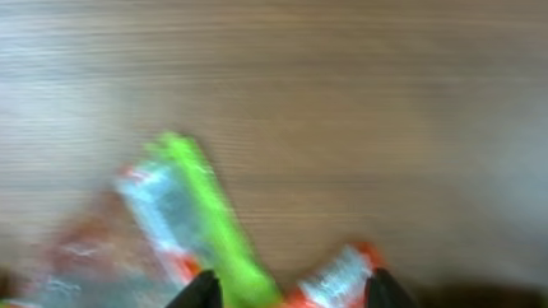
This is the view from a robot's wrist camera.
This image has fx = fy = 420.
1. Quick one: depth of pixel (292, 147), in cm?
around 20.9 centimeters
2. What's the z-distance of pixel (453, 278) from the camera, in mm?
around 220 millimeters
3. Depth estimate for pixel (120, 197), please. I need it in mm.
around 209 millimeters
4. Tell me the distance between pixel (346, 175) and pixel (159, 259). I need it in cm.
around 10.3 centimeters
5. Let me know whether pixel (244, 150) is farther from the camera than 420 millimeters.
no
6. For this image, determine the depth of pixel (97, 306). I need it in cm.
around 21.5 centimeters
